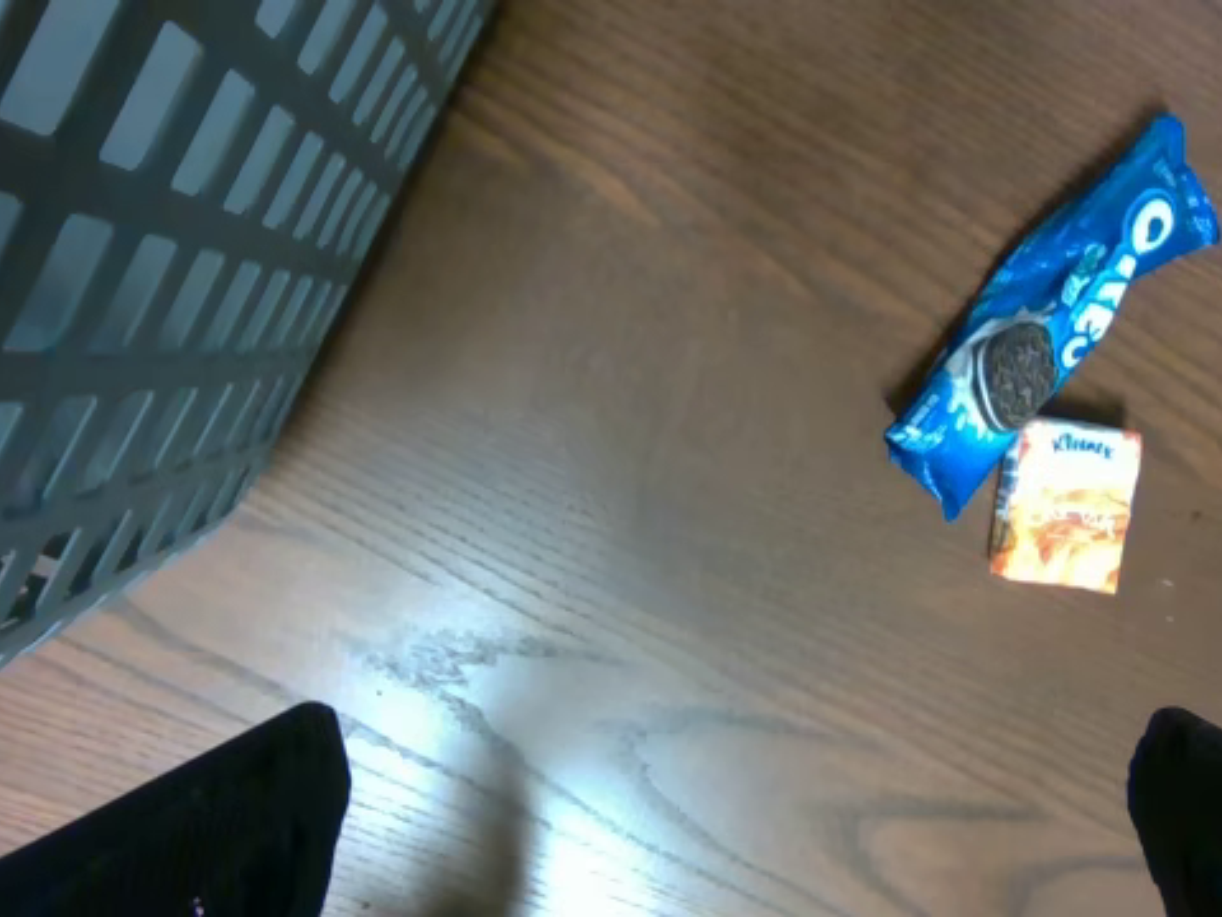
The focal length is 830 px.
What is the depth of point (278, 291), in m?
0.26
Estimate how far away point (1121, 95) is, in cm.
37.6
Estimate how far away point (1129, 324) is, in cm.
38.7
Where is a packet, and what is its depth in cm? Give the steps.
Location: (1139, 225)
Edges: (904, 468), (1187, 171)
Size in pixels = sqrt((1187 - 904)^2 + (468 - 171)^2) = 410 px
Real size ≈ 17.6 cm
Distance = focal length * real size / size in pixels = 830 * 17.6 / 410 = 35.6 cm
